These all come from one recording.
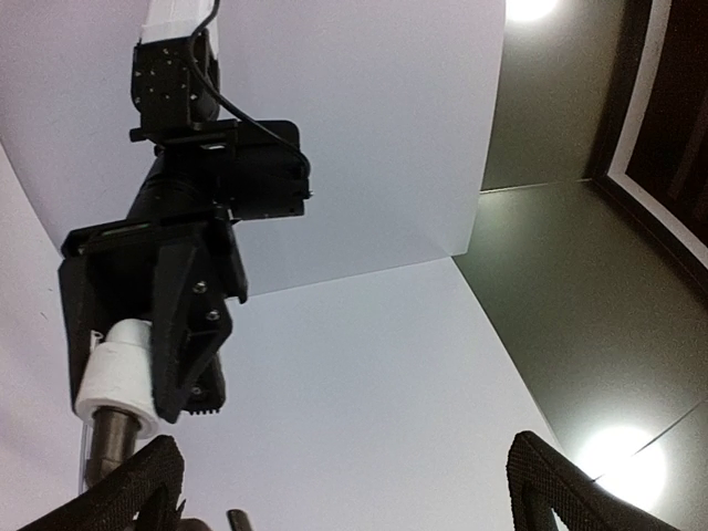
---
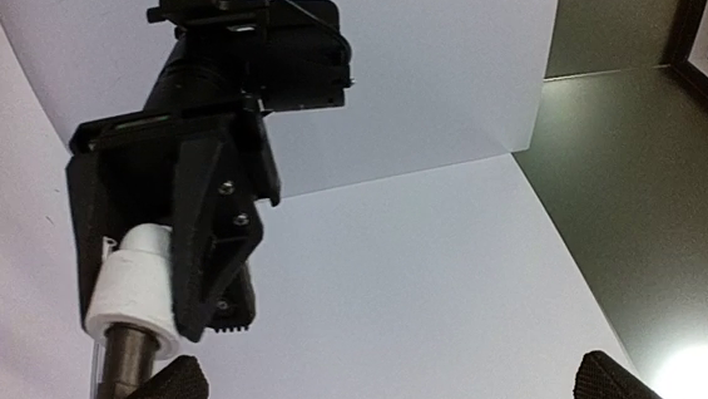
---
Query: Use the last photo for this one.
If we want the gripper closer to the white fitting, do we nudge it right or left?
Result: left
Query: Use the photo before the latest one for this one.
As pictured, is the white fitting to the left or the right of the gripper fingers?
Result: left
